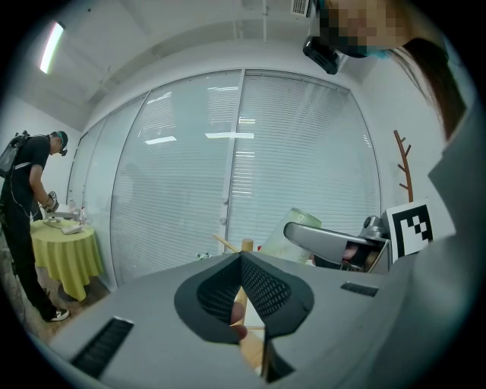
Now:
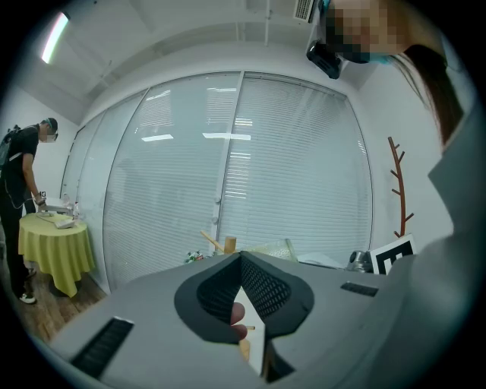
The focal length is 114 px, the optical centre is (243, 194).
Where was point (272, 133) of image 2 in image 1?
[277, 130]
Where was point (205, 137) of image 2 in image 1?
[208, 137]
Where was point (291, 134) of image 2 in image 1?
[296, 131]
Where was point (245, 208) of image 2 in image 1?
[253, 207]
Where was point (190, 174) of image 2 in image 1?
[195, 175]
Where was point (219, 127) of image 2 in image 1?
[223, 126]
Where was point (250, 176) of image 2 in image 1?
[257, 175]
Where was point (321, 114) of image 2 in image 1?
[325, 109]
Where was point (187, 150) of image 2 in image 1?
[191, 151]
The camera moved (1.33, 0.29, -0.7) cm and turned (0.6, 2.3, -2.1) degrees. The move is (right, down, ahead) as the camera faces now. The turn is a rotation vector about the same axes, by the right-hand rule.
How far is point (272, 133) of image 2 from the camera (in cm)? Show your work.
Same point in image 1: (277, 130)
Lens distortion: too large to triangulate
Depth ≈ 66.7 cm
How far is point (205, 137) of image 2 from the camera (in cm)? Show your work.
Same point in image 1: (208, 137)
Lens distortion: too large to triangulate
Depth ≈ 67.2 cm
